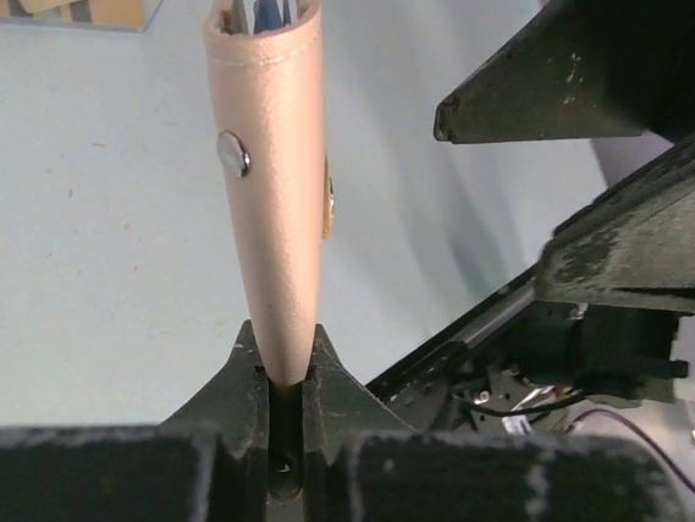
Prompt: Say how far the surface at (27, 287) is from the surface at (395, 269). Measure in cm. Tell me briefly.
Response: Measured in 3D, the distance from the surface at (27, 287) to the surface at (395, 269) is 28.7 cm.

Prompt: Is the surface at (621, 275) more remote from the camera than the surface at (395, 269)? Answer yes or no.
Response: no

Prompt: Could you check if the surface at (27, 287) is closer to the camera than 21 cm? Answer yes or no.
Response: no

